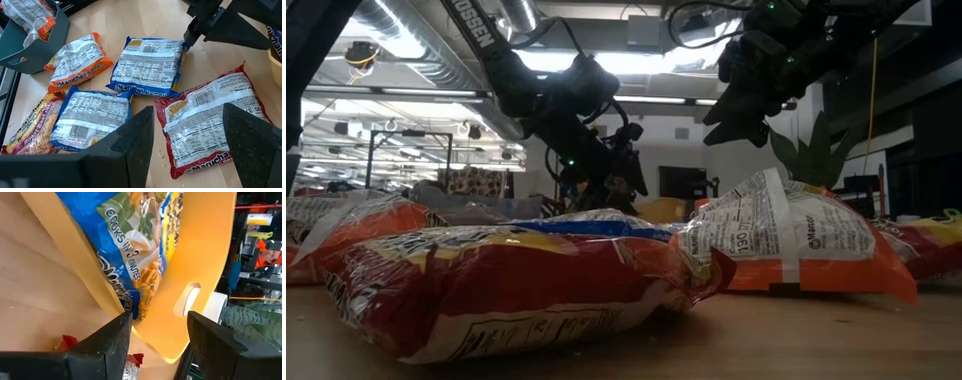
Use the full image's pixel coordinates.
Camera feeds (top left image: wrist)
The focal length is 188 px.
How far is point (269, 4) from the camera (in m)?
0.183
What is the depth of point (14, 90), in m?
0.490
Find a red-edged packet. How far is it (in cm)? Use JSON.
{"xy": [212, 116], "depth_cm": 23.0}
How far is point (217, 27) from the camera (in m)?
0.233
